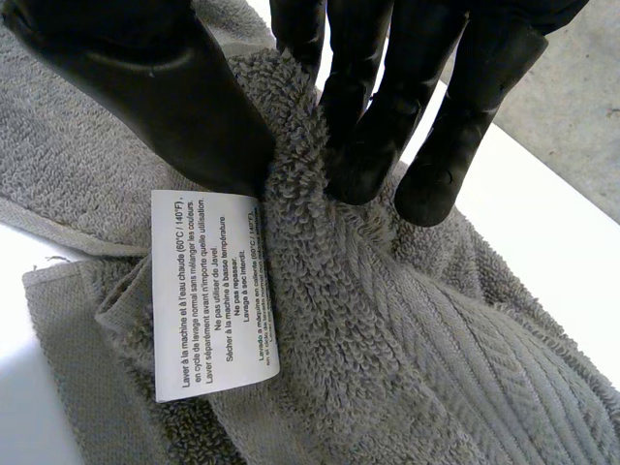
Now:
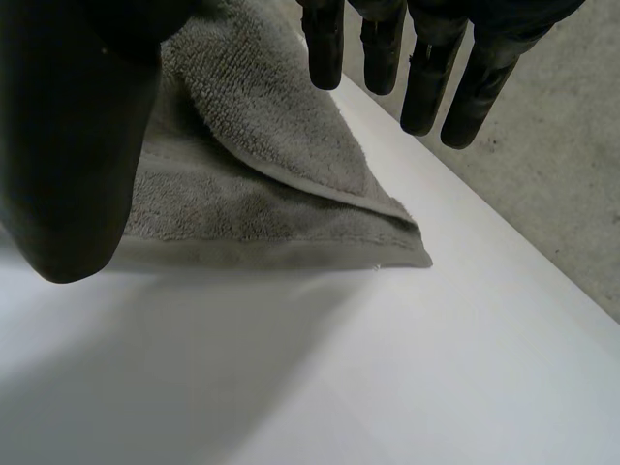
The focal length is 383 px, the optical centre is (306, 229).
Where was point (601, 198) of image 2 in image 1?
[595, 91]
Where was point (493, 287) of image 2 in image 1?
[481, 188]
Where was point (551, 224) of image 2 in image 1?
[545, 125]
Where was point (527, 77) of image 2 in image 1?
out of view
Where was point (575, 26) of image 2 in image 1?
out of view
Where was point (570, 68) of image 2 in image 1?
out of view
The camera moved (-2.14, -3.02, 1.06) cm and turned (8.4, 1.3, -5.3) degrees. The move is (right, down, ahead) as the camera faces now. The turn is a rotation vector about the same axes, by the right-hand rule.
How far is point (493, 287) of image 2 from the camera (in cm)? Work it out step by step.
Match in image 1: (481, 188)
Lens distortion: small
With the camera's turn undone = (481, 188) rotated by (-8.4, -1.3, 5.3) degrees = (471, 260)
Parallax in y = 260 − 287 = -27 px
Pixels from centre = 260 − 229 = 31 px
Depth = (focal length × move down − pixels from centre × move ahead) / parallax = (383 × (-3.02) − 31 × 1.06) / (-27) = (-1156.66 − 32.86) / (-27) = -1189.52 / (-27) = 44.1 cm
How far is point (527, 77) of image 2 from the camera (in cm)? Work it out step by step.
Match in image 1: out of view, so can't triangulate
Estimated depth ≈ 55.7 cm
